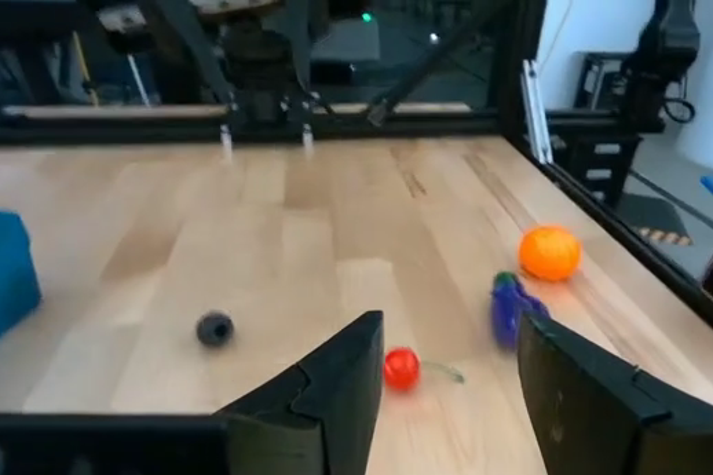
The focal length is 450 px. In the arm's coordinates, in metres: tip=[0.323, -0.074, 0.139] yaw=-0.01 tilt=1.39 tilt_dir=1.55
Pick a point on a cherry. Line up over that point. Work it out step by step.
Cherry: at (401, 365)
Spot straight below the gripper: below the image
Error right in the image ≈ -0.009 m
Error up in the image ≈ 0.111 m
Image right, in the arm's axes = (cos(yaw), sin(yaw)) = (cos(-0.01), sin(-0.01)) = (1.000, -0.010)
Image up, in the arm's axes = (-sin(yaw), cos(yaw)) = (0.010, 1.000)
Move = error right × image right + error up × image up = -0.009 × (1.000, -0.010) + 0.111 × (0.010, 1.000) = (-0.008, 0.111) m
Goal = tip + move = (0.323, -0.074) + (-0.008, 0.111) = (0.315, 0.037) m
Length of the move = √((-0.008)² + 0.111²) = 0.111 m
Lined up already (within 0.02 m)? 0.111 ≥ 0.02, so no
